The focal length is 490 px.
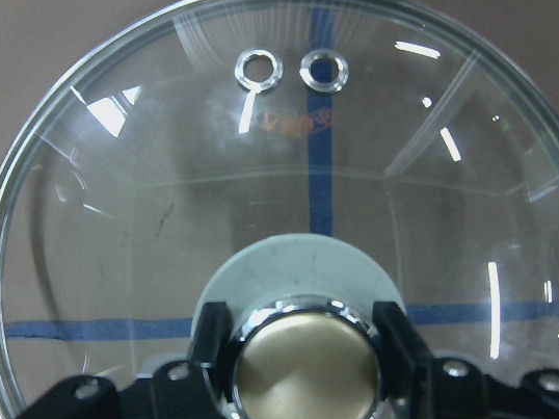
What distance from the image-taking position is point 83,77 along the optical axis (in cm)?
18.0

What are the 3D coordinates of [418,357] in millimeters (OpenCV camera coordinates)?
(33, 36, 117)

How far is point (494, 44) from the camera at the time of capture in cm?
19.4

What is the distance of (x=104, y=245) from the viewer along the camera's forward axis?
20.4 cm

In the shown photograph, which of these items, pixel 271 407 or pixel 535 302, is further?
pixel 535 302

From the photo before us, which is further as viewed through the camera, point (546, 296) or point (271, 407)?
point (546, 296)

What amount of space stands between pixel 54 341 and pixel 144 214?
7.9cm

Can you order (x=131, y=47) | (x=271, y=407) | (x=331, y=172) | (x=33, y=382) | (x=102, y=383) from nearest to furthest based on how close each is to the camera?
1. (x=102, y=383)
2. (x=271, y=407)
3. (x=131, y=47)
4. (x=331, y=172)
5. (x=33, y=382)

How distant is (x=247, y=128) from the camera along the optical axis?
18.7 cm

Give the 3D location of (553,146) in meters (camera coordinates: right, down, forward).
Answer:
(0.099, -0.023, 0.179)

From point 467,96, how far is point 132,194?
0.133 m

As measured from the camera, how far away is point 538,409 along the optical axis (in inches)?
3.83

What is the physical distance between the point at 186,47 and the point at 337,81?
0.056 m

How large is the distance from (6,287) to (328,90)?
0.163 m

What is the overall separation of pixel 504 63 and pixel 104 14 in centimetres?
15.0

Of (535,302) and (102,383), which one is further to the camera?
(535,302)

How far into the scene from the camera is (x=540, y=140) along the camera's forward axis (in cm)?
18.1

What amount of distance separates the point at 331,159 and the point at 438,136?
41 millimetres

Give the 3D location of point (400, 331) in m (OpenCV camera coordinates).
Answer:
(0.032, 0.033, 0.131)

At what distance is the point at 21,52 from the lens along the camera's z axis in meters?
0.188

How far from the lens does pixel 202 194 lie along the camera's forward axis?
0.645ft

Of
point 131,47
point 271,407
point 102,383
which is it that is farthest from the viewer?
point 131,47

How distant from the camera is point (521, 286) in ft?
0.663
